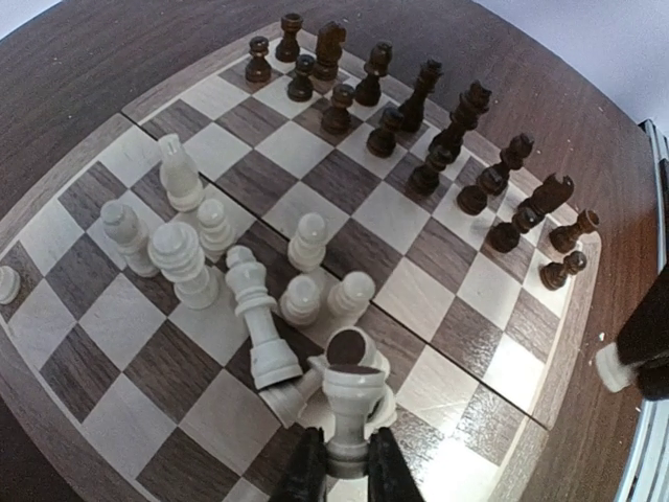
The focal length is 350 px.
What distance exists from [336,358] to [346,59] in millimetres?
206

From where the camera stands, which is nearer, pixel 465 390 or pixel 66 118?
pixel 465 390

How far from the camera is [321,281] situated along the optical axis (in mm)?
147

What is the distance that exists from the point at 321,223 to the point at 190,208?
6.5 cm

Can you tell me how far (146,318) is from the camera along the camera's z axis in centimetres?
12.6

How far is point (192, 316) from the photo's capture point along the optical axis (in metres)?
0.131

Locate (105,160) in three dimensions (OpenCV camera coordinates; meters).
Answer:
(-0.124, -0.052, 0.149)

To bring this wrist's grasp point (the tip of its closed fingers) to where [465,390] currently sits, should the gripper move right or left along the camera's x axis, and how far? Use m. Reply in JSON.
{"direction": "right", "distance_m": 0.052}

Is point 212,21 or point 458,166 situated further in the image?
point 212,21

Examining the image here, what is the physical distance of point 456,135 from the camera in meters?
0.176

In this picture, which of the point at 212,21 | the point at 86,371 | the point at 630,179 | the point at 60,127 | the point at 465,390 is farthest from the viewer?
the point at 630,179

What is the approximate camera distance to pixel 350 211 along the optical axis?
16.5 cm

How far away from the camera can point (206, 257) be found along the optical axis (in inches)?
5.56

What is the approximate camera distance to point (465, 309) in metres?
0.156

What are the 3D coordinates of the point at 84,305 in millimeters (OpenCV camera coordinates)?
(-110, 19, 121)

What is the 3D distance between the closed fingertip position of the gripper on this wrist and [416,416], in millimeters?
49

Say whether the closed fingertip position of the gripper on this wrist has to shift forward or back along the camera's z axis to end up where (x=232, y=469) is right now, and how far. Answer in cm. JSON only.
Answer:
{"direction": "forward", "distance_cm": 1.8}

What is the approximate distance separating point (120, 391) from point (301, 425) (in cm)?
7.3

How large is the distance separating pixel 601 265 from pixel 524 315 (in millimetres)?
130

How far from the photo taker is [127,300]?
0.415ft

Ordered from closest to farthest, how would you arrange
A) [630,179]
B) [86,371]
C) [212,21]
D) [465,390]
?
[86,371]
[465,390]
[212,21]
[630,179]

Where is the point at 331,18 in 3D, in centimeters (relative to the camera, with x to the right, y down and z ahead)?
(-1.2, -23.3, 28.3)

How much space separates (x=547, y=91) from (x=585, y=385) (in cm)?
31.1

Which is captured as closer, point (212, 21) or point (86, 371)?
point (86, 371)

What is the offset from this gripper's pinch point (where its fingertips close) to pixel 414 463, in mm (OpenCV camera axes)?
(27, 28, 31)

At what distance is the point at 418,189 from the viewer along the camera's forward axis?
176 mm

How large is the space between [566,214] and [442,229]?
0.103 metres
